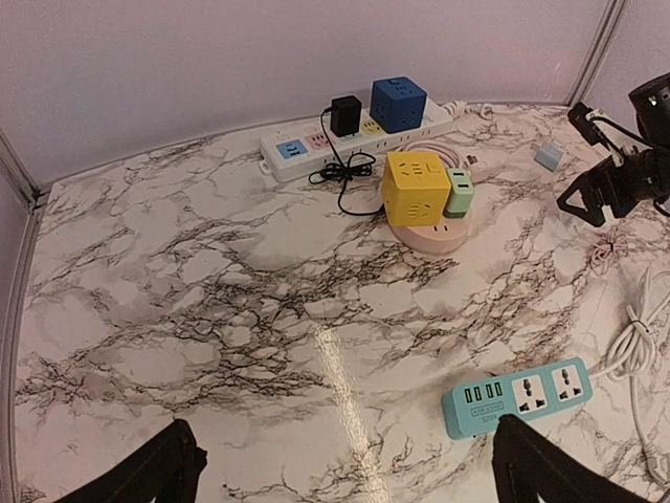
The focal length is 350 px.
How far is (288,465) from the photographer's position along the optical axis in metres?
0.27

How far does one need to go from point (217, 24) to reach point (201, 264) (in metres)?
0.33

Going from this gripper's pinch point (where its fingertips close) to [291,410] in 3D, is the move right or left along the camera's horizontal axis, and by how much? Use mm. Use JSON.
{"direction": "left", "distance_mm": 46}

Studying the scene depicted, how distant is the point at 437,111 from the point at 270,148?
0.915 ft

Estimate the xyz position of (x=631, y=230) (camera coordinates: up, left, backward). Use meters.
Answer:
(0.049, -0.493, -0.461)

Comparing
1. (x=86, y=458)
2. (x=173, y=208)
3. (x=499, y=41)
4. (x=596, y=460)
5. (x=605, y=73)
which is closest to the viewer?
(x=86, y=458)

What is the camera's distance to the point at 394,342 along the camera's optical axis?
0.34 metres

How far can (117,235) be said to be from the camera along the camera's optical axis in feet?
1.30

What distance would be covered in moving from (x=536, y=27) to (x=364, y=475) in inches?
30.82

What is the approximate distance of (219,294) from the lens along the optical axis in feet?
1.18

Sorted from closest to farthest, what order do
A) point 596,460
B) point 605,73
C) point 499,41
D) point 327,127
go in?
point 596,460
point 327,127
point 499,41
point 605,73

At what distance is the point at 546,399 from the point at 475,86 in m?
0.59

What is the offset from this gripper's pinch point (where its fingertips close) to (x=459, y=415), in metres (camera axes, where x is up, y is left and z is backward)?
(-0.082, -0.100, -0.181)

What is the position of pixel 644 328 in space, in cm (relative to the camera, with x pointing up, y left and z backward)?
(-8.7, -37.7, -32.4)

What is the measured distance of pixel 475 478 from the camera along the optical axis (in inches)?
10.48

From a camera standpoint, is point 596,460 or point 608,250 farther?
point 608,250

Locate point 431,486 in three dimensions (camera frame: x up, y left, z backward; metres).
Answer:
(-0.202, -0.080, -0.263)

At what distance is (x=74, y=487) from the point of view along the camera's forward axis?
0.741 ft

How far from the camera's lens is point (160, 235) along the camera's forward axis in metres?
0.40

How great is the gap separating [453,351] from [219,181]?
363 mm

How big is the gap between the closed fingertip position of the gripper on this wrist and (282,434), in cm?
22.4

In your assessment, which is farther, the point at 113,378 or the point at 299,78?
the point at 299,78

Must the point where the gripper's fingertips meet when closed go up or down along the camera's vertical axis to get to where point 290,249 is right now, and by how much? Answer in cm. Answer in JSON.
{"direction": "up", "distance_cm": 6.3}

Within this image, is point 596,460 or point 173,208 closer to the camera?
point 596,460

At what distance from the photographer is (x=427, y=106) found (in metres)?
0.54

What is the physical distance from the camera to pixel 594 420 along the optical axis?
0.960ft

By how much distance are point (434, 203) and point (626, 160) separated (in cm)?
24.8
